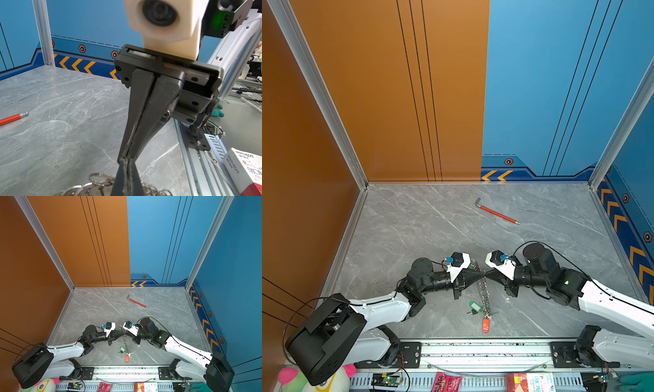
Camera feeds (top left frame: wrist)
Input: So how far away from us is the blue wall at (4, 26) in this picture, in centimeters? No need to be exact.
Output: Roughly 49cm.
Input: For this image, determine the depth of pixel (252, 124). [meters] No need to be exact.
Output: It's about 0.50m away.
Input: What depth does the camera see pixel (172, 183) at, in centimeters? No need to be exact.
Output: Somewhere near 26cm.
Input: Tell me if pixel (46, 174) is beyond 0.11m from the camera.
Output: Yes
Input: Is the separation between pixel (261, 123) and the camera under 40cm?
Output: No
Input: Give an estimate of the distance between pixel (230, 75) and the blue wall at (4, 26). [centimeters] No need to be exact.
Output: That's roughly 105cm.
